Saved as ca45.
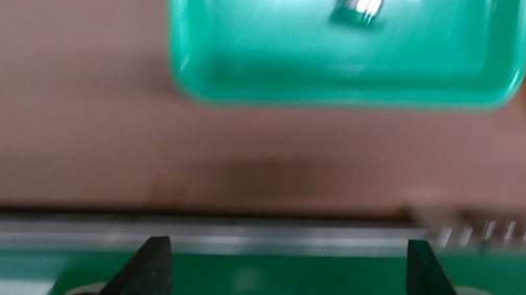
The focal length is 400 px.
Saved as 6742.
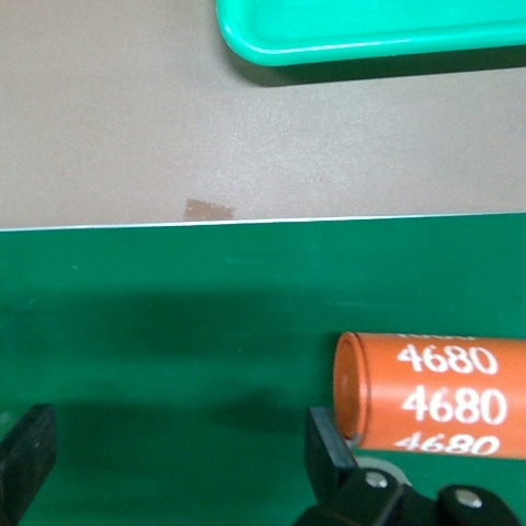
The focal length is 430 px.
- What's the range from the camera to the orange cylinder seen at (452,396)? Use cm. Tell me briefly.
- 15.1 cm, roughly.
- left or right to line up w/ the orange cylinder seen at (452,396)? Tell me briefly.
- Looks like right.
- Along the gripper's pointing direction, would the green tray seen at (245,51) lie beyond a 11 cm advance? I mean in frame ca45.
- Yes
